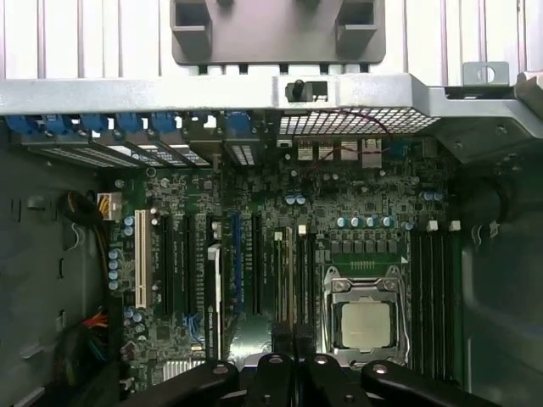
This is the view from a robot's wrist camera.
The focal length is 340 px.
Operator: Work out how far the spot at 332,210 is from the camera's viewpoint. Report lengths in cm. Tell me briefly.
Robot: The distance from the camera to the spot at 332,210 is 30.7 centimetres.
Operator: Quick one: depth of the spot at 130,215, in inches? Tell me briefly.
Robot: The spot at 130,215 has a depth from the camera of 12.0 inches.
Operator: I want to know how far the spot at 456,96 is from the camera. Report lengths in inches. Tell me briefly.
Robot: From the lens, the spot at 456,96 is about 7.0 inches away.
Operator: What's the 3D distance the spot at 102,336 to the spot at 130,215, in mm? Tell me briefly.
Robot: The spot at 130,215 lies at a distance from the spot at 102,336 of about 105 millimetres.
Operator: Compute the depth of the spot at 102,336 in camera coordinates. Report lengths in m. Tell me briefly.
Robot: Seen from the camera, the spot at 102,336 lies at a depth of 0.279 metres.
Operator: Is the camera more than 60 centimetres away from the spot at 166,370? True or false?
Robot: False.
